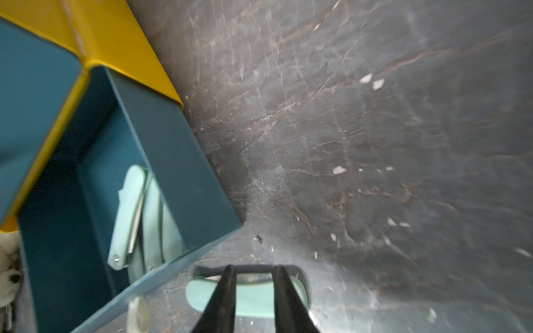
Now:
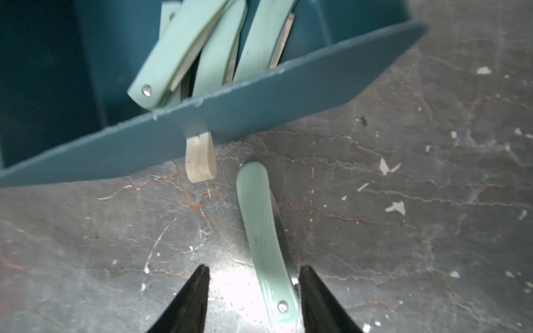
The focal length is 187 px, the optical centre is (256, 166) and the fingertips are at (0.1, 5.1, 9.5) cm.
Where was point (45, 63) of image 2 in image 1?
[66, 259]
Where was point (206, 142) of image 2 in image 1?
[137, 305]
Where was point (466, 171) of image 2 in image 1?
[357, 273]
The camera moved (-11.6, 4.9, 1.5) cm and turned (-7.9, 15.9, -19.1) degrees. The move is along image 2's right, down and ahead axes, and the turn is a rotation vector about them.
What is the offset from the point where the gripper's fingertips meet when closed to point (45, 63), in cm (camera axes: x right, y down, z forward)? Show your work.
Match in image 1: (66, 259)
Lens distortion: small
Corrected for the turn = (66, 259) rotated by (7.9, -15.9, 19.1) degrees = (-101, 160)
Shift in x = -101 - 45 = -146 px
Pixels from centre = -101 - 256 = -357 px
Depth = (focal length * move right - pixels from centre * move ahead) / shift = (187 * (-11.6) - (-357) * 1.5) / (-146) = (-2169.2 - (-535.5)) / (-146) = -1633.7 / (-146) = 11.2 cm
Right of the camera ≈ -12.7 cm
Down from the camera ≈ -5.8 cm
Offset = (right, down, depth) - fingertips = (-12.7, -5.8, 11.2) - (0.1, 5.1, 9.5) = (-12.8, -10.9, 1.7) cm
Is that point where the fingertips would close? no
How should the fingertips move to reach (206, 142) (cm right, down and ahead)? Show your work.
Match in image 1: (137, 305)
Lens distortion: small
Corrected for the turn = (137, 305) rotated by (7.9, -15.9, 19.1) degrees = (14, 239)
Shift in x = 14 - 206 = -192 px
Pixels from centre = 14 - 256 = -242 px
Depth = (focal length * move right - pixels from centre * move ahead) / shift = (187 * (-11.6) - (-242) * 1.5) / (-192) = (-2169.2 - (-363)) / (-192) = -1806.2 / (-192) = 9.4 cm
Right of the camera = (x - centre x) * depth / focal length = (206 - 256) * 9.4 / 187 = -2.5 cm
Down from the camera = (y - centre y) * depth / focal length = (142 - 166) * 9.4 / 187 = -1.2 cm
Offset = (right, down, depth) - fingertips = (-2.5, -1.2, 9.4) - (0.1, 5.1, 9.5) = (-2.6, -6.3, -0.1) cm
Is that point where the fingertips would close? no
